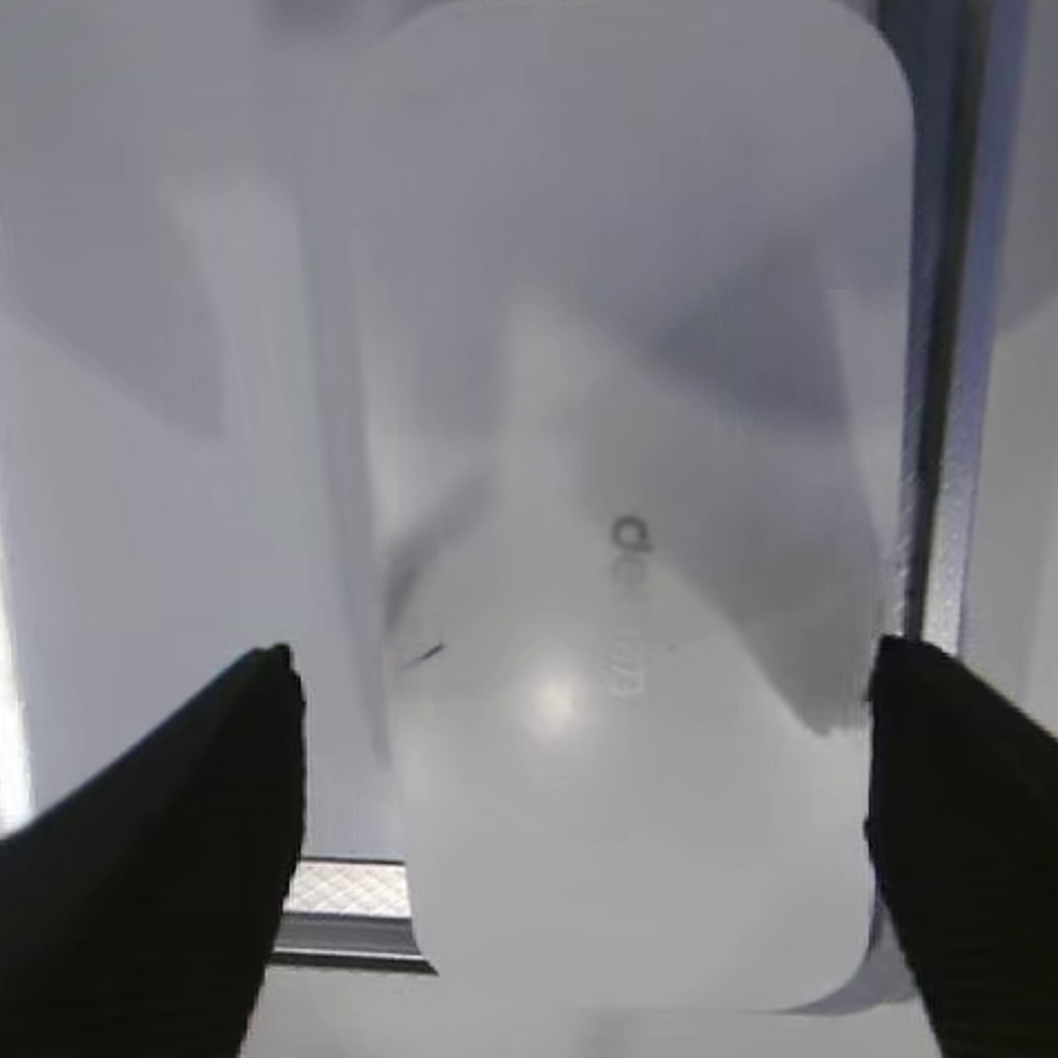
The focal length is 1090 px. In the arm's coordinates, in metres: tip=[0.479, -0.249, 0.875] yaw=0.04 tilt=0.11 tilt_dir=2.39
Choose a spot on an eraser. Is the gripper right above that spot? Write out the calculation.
Eraser: at (631, 482)
Where the gripper would land: (589, 633)
Gap right in the picture ~ 0.005 m
Gap up in the picture ~ 0.019 m
Picture right, in the arm's axes = (cos(yaw), sin(yaw)) = (cos(0.04), sin(0.04)) = (0.999, 0.040)
Picture up, in the arm's axes = (-sin(yaw), cos(yaw)) = (-0.040, 0.999)
Move = gap right * picture right + gap up * picture up = 0.005 * (0.999, 0.040) + 0.019 * (-0.040, 0.999) = (0.004, 0.019) m
Target = tip + move = (0.479, -0.249) + (0.004, 0.019) = (0.483, -0.230) m
Length of the move = sqrt(0.004**2 + 0.019**2) = 0.019 m
Lined up (within 0.02 m)? 0.019 < 0.02, so yes
